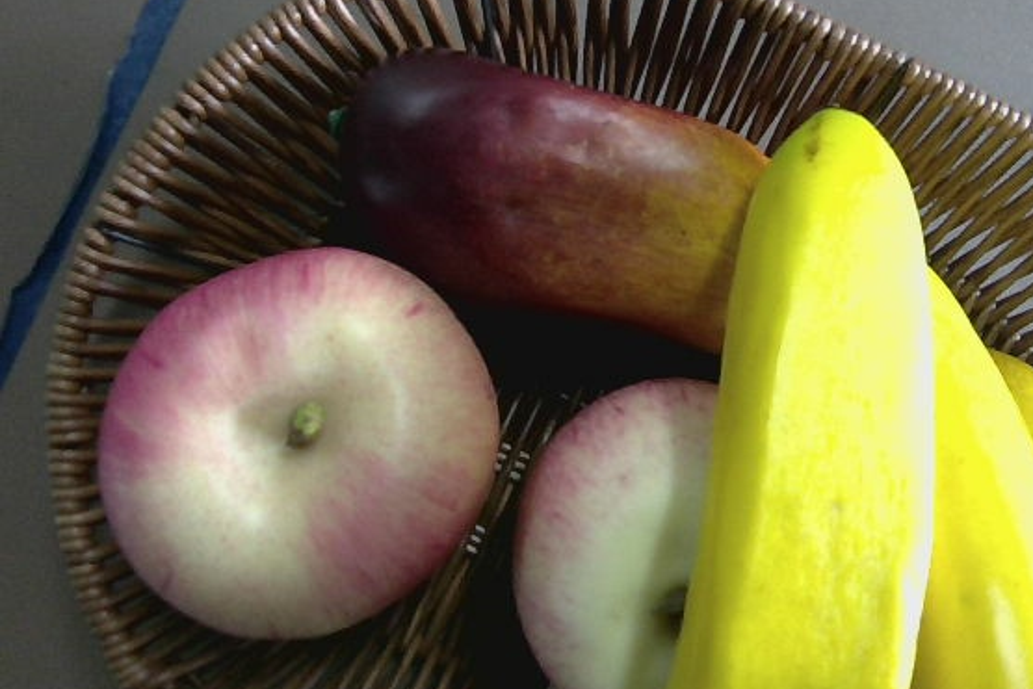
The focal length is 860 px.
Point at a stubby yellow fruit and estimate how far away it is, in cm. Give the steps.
Pixel: (810, 567)
Edges: (717, 407), (934, 441)
Span in the image = sqrt((934 - 717)**2 + (441 - 407)**2) = 220 px
Real span ~ 3.7 cm
Depth = focal length * real span / span in the image = 860 * 3.7 / 220 = 14.5 cm
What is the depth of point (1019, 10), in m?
0.260
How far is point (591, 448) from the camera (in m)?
0.180
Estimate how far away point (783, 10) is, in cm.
20.8
